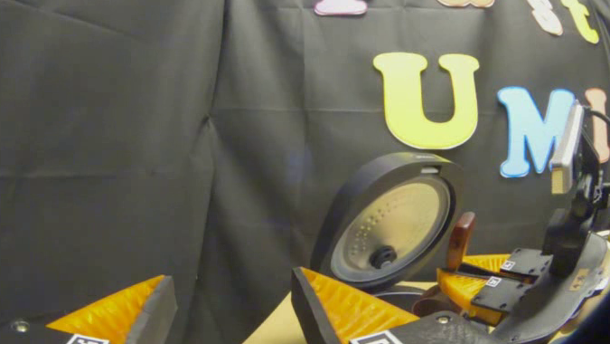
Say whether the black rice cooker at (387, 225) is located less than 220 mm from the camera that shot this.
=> Nope
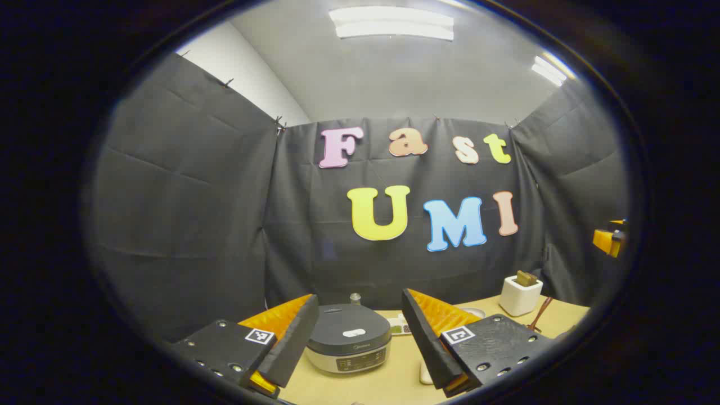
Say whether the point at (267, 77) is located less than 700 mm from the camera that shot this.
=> Nope
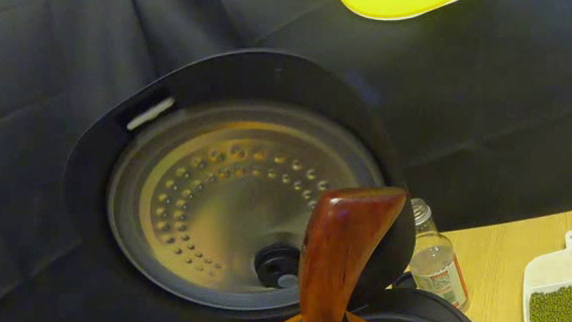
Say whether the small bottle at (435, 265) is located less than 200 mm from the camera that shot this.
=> Nope
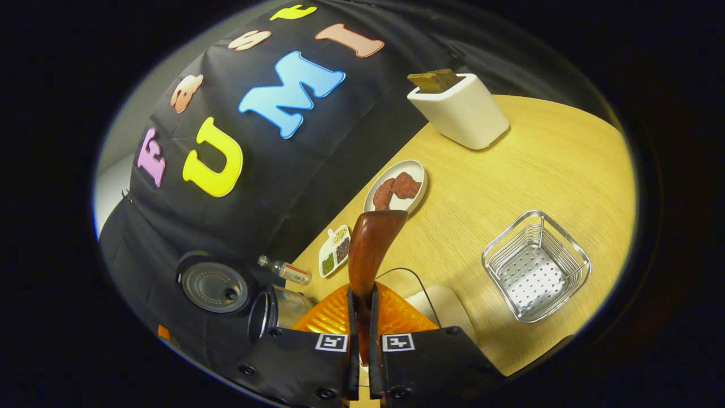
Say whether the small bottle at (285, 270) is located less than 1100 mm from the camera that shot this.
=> Yep
